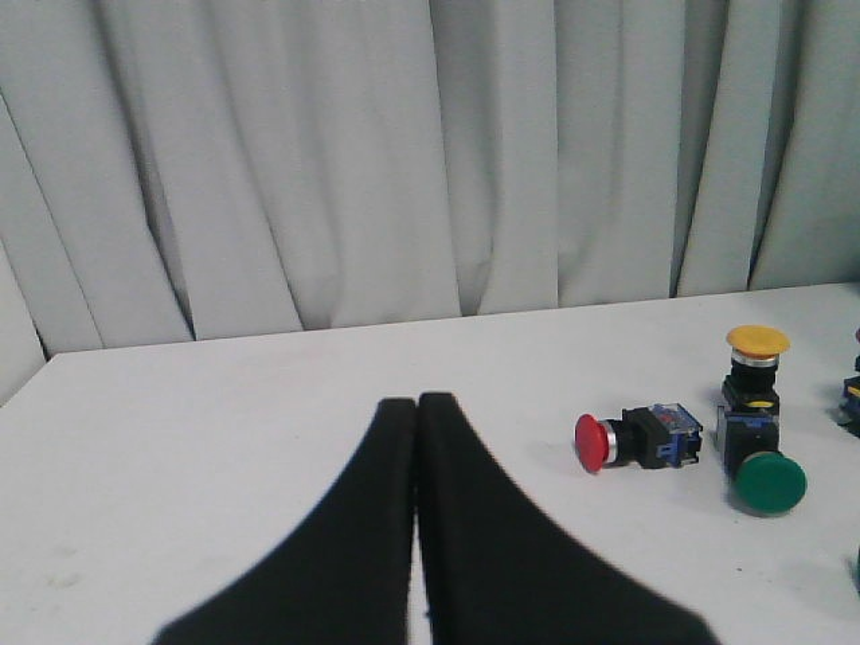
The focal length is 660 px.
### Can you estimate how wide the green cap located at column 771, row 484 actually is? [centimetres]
I'd estimate 3.7 centimetres.

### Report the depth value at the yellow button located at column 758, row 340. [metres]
It's about 0.440 metres away.

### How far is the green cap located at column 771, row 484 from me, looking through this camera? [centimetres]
Roughly 38.3 centimetres.

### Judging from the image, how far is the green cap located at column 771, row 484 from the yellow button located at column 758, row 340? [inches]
Somewhere around 3.9 inches.

